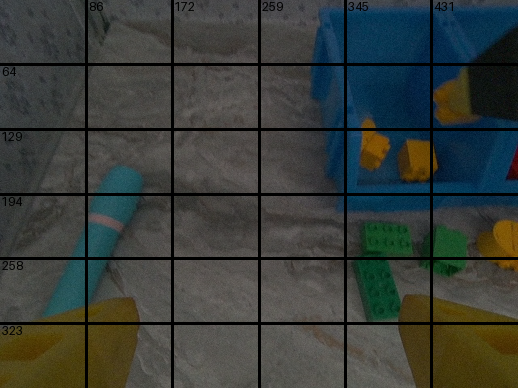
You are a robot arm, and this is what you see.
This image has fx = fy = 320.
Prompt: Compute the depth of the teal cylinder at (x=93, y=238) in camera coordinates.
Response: about 31.2 centimetres

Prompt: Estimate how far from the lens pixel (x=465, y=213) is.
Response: about 37.3 centimetres

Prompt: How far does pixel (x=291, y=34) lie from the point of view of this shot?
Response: about 54.1 centimetres

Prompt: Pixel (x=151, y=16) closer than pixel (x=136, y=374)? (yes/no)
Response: no

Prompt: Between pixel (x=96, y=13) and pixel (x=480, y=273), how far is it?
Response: about 70.3 centimetres

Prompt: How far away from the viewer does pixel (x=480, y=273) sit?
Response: about 33.7 centimetres

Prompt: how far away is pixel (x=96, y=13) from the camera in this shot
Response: about 55.8 centimetres

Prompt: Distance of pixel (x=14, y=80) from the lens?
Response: about 40.7 centimetres

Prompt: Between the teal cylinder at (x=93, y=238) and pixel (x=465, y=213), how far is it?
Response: about 41.3 centimetres

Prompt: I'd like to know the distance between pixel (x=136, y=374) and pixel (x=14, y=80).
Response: about 39.4 centimetres

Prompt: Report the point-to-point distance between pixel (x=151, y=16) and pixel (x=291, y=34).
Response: about 25.9 centimetres

